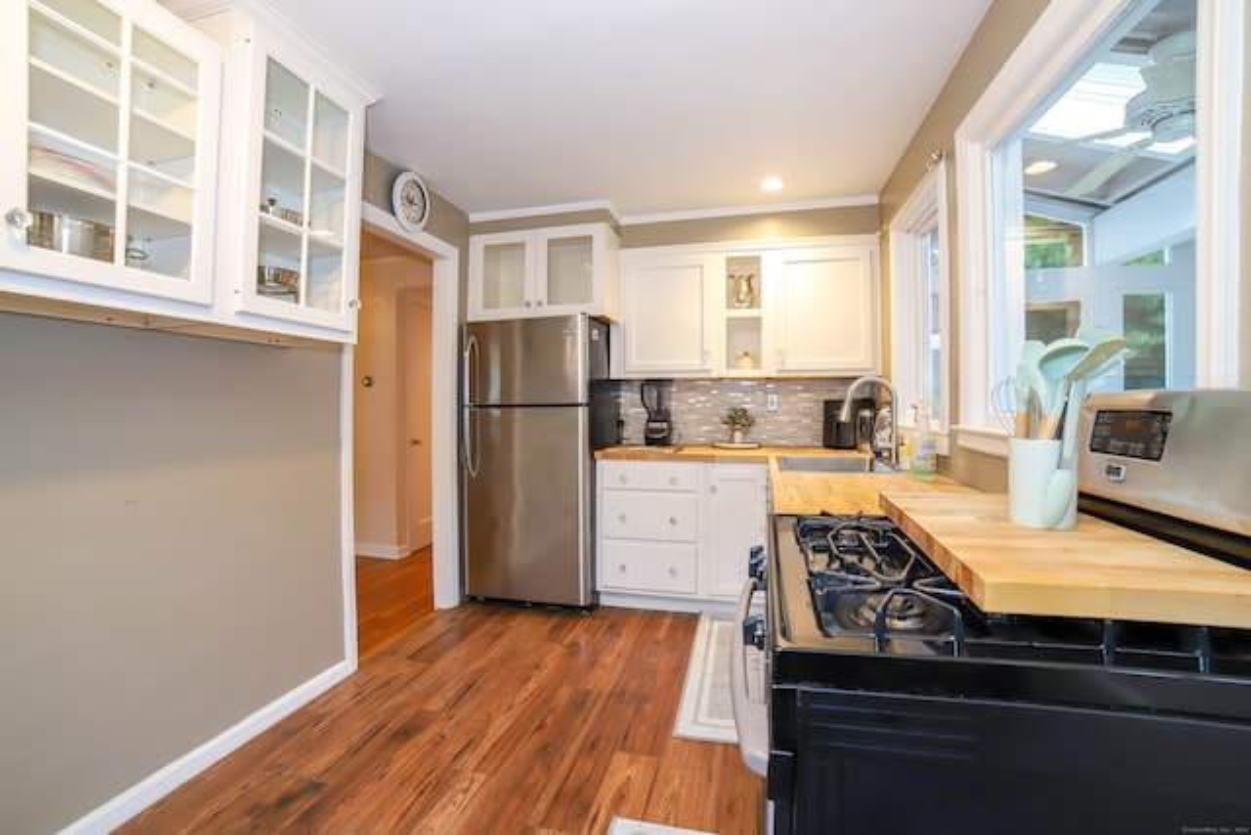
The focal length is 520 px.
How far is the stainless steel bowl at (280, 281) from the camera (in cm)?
164.1
